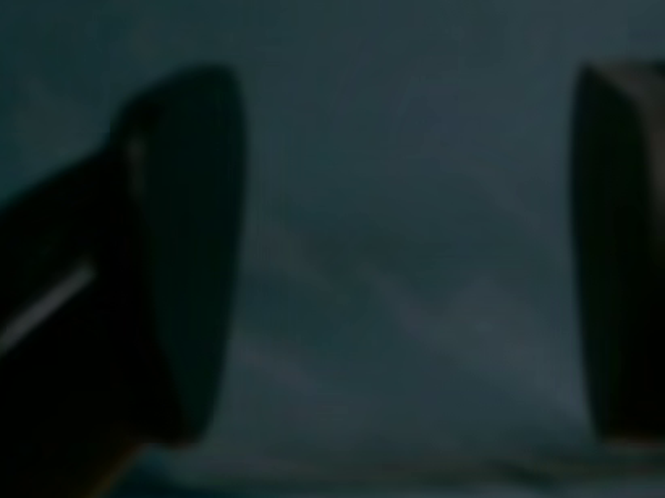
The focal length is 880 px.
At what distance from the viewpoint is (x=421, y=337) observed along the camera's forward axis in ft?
0.615

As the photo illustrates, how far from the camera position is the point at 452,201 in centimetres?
18.3

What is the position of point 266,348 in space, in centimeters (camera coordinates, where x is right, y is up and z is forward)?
(-1.3, -2.1, 19.4)

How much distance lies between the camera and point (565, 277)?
0.590 ft

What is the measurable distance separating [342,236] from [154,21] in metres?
0.061

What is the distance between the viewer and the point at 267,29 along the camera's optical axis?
188 millimetres

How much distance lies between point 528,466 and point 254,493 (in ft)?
0.201

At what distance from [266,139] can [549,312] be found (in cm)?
7.0

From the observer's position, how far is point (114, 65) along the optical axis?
19.4 centimetres

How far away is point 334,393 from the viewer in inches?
7.62

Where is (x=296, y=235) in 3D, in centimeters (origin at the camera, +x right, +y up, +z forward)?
(-0.7, 0.3, 19.0)

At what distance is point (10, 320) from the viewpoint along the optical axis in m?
0.069

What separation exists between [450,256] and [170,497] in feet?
0.272

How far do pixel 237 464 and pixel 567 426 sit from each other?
0.238 ft

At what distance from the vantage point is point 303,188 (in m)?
0.189

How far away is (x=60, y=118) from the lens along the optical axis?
197 mm

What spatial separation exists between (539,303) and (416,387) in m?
0.032

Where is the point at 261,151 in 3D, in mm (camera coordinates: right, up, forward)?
(-14, 21, 190)
